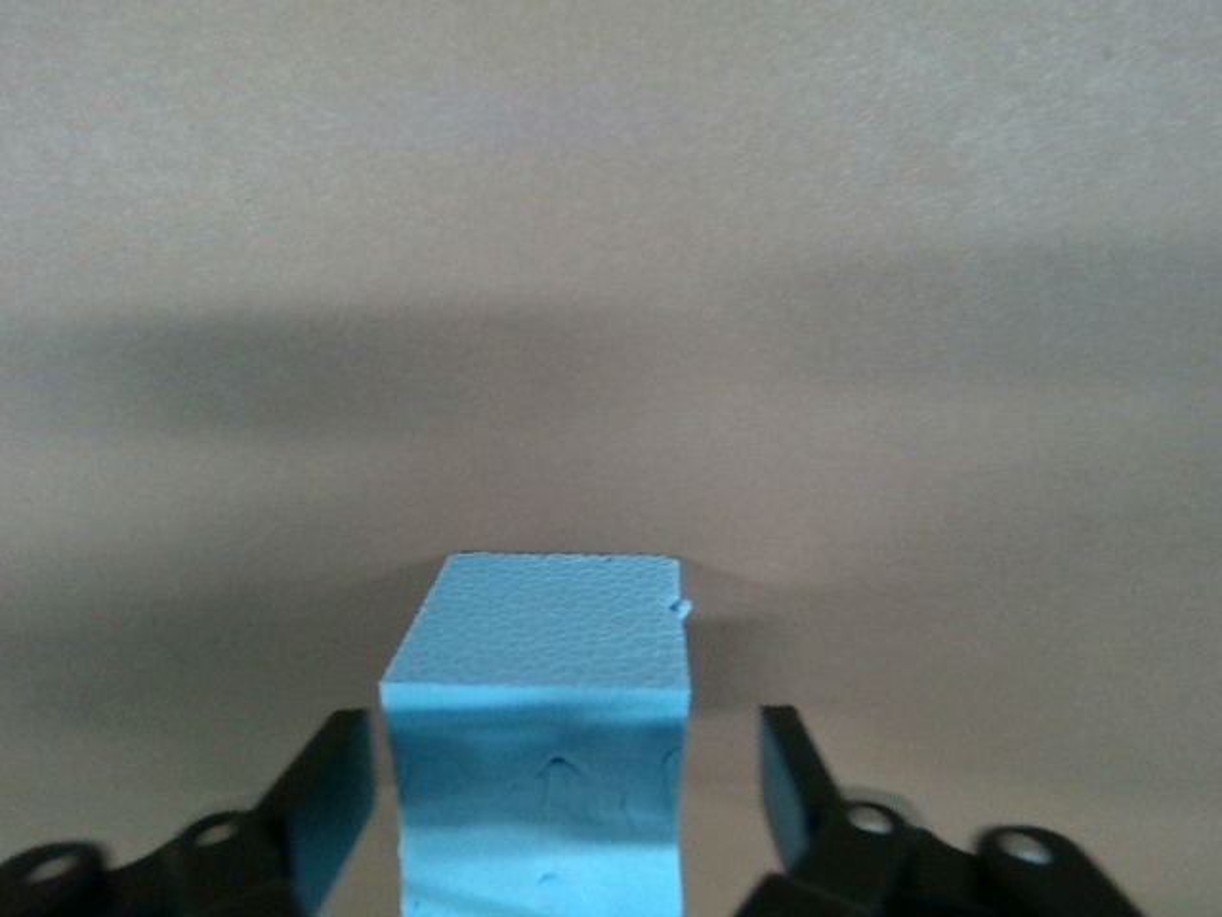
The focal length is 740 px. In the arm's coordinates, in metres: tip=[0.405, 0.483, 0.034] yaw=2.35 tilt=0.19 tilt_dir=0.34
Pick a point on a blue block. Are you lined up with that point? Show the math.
Blue block: at (537, 688)
Where the gripper would land: (567, 730)
Gap right in the image ≈ -0.002 m
Gap up in the image ≈ 0.027 m
Image right, in the arm's axes = (cos(yaw), sin(yaw)) = (cos(2.35), sin(2.35)) = (-0.703, 0.711)
Image up, in the arm's axes = (-sin(yaw), cos(yaw)) = (-0.711, -0.703)
Move = gap right × image right + gap up × image up = -0.002 × (-0.703, 0.711) + 0.027 × (-0.711, -0.703) = (-0.018, -0.020) m
Target = tip + move = (0.405, 0.483) + (-0.018, -0.020) = (0.387, 0.463) m
Distance to move = √((-0.018)² + (-0.020)²) = 0.027 m
Lined up (within 0.02 m)? 0.027 ≥ 0.02, so no
